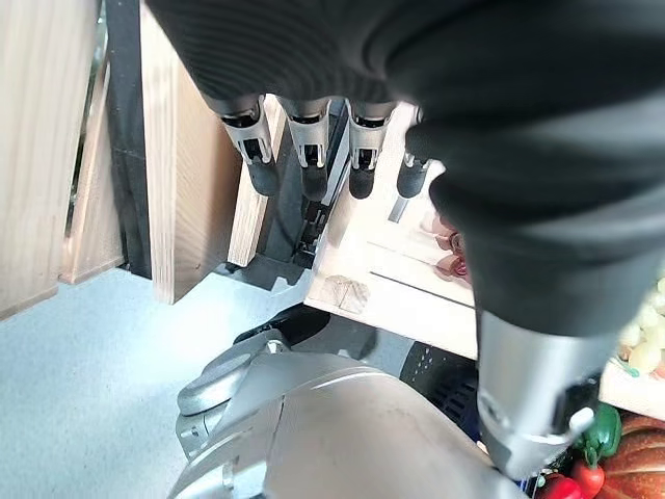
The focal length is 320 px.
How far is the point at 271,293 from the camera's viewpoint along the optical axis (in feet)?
2.459

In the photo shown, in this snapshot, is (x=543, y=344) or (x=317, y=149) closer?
(x=543, y=344)

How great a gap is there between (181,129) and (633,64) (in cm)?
18.9

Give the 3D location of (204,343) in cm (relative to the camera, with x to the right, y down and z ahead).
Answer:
(-29.9, 16.4, 71.9)

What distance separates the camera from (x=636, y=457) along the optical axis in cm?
47.4

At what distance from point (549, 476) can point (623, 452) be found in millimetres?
115

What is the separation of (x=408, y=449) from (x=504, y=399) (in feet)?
0.100

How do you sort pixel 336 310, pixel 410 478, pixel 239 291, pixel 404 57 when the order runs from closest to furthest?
1. pixel 404 57
2. pixel 410 478
3. pixel 336 310
4. pixel 239 291

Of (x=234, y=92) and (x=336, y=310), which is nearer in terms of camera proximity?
(x=234, y=92)

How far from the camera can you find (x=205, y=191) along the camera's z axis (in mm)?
216

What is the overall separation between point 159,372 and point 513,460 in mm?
780

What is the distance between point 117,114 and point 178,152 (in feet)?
0.146

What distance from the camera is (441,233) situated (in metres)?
0.314

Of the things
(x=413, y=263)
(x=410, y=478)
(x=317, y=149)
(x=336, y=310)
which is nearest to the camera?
(x=410, y=478)

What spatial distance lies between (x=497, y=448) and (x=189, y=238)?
220 mm

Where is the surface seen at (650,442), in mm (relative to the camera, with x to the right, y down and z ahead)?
(461, 256, 475)

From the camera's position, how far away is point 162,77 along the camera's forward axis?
6.30 inches

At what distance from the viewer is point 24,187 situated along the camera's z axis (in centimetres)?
15.5

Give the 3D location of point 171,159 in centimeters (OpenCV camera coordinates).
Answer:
(-9.5, -6.3, 18.5)

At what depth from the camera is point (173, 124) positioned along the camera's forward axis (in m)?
0.172

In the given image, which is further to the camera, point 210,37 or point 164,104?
point 164,104

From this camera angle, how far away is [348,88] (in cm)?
7.1

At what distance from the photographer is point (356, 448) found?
0.294ft
